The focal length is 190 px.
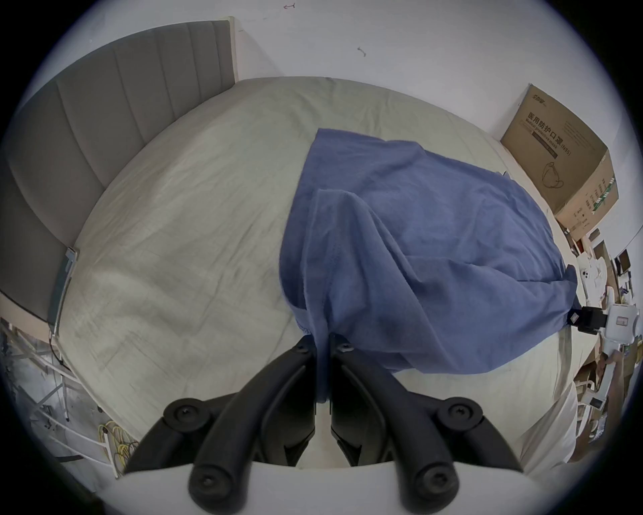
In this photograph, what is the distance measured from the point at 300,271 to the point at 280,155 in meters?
0.19

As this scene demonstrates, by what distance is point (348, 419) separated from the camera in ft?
0.22

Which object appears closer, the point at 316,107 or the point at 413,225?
the point at 413,225

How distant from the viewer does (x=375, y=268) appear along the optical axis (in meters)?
0.15

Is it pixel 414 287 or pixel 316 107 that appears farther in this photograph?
pixel 316 107

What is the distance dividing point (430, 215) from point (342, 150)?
16.0 centimetres

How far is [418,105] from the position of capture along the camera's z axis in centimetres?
52.7

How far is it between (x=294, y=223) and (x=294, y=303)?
3.21 inches

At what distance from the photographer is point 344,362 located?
0.08 m

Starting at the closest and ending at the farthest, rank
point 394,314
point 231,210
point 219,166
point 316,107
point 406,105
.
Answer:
1. point 394,314
2. point 231,210
3. point 219,166
4. point 316,107
5. point 406,105

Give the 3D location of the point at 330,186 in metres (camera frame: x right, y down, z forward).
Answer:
(0.010, -0.085, 0.216)

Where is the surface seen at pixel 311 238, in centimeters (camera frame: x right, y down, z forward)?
(-0.9, -1.7, 16.9)

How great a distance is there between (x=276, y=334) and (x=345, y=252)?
0.288 ft

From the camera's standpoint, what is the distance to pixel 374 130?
0.32 meters

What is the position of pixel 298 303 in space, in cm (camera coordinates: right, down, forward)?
(-1.9, 3.7, 15.2)

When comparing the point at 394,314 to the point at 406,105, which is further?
the point at 406,105

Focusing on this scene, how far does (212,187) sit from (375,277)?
22.4cm

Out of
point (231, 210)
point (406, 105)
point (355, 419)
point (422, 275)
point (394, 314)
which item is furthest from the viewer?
point (406, 105)

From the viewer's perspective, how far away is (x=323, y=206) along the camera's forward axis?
0.611 feet

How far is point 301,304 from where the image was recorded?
0.496 ft

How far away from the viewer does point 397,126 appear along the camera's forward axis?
354mm

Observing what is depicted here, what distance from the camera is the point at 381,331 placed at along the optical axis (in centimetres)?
13.7

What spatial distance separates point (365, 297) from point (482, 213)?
0.25 meters
